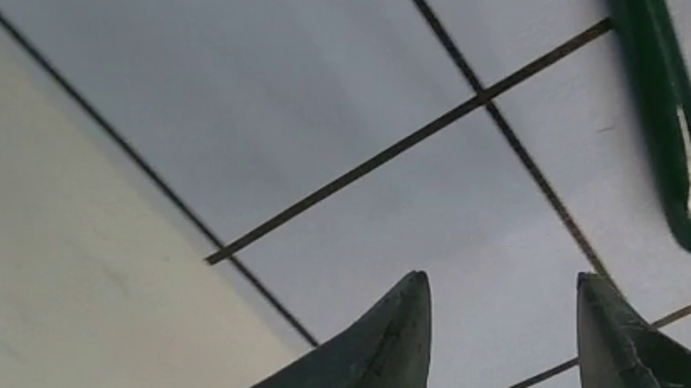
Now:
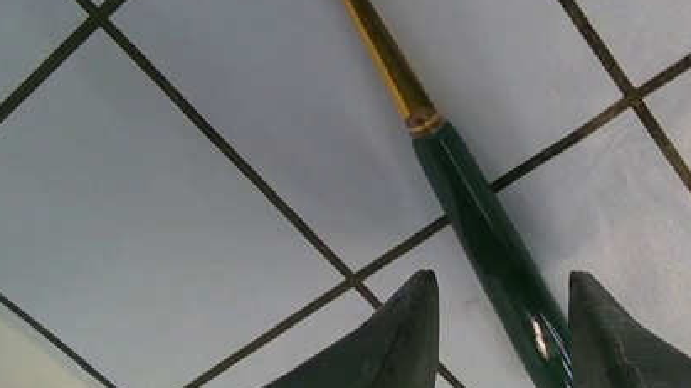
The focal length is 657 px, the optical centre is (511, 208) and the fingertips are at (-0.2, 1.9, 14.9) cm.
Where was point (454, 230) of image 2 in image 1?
[616, 38]
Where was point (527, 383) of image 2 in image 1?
[654, 226]
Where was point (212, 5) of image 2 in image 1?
out of view
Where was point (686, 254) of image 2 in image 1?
out of view
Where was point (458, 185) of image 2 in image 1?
out of view
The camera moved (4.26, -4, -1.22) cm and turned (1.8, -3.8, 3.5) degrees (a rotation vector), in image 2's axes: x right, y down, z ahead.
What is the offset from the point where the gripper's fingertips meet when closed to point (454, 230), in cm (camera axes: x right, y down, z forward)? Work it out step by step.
Match in image 1: (616, 38)
Lens distortion: small
With the camera's turn undone = (616, 38) rotated by (-1.8, 3.8, -3.5) degrees = (650, 50)
Disparity in x = 650 − 454 = 196 px
Pixels from centre = 650 − 511 = 139 px
Depth = (focal length × move right − pixels from centre × move ahead) ÷ disparity = (657 × 4.26 − 139 × (-1.22)) ÷ 196 = (2798.82 − (-169.58)) ÷ 196 = 2968.4 ÷ 196 = 15.1 cm
Right of the camera = (x − centre x) × depth ÷ focal length = (454 − 511) × 15.1 ÷ 657 = -1.3 cm
Down from the camera = (y − centre y) × depth ÷ focal length = (230 − 208) × 15.1 ÷ 657 = 0.5 cm
From the fingertips = (right, down, depth) − fingertips = (-1.3, 0.5, 15.1) − (-0.2, 1.9, 14.9) = (-1.1, -1.4, 0.2) cm
Between the fingers? maybe
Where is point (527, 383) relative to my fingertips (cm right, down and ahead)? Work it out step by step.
Match in image 1: (654, 226)
Lens distortion: small
With the camera's turn undone = (654, 226) rotated by (-1.8, 3.8, -3.5) degrees = (702, 237)
Disparity in x = 702 − 527 = 175 px
Pixels from centre = 702 − 511 = 191 px
Depth = (focal length × move right − pixels from centre × move ahead) ÷ disparity = (657 × 4.26 − 191 × (-1.22)) ÷ 175 = (2798.82 − (-233.02)) ÷ 175 = 3031.84 ÷ 175 = 17.3 cm
Right of the camera = (x − centre x) × depth ÷ focal length = (527 − 511) × 17.3 ÷ 657 = 0.4 cm
Down from the camera = (y − centre y) × depth ÷ focal length = (383 − 208) × 17.3 ÷ 657 = 4.6 cm
From the fingertips = (right, down, depth) − fingertips = (0.4, 4.6, 17.3) − (-0.2, 1.9, 14.9) = (0.6, 2.7, 2.4) cm
Between the fingers? no
